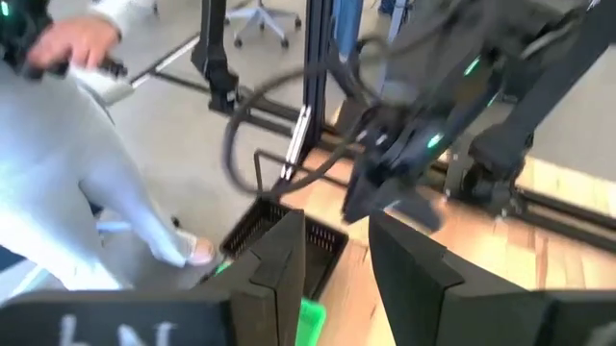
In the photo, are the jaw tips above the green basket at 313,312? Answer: yes
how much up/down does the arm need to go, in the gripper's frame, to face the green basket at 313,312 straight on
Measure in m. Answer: 0.252 down
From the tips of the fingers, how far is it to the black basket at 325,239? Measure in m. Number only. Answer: 0.384
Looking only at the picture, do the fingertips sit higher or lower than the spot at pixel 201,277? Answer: higher
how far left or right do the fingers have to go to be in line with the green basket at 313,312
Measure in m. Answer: 0.004 to the left
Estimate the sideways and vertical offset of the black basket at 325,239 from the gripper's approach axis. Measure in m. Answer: 0.017 to the right / 0.214 down
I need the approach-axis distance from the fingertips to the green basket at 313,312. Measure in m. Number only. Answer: 0.208
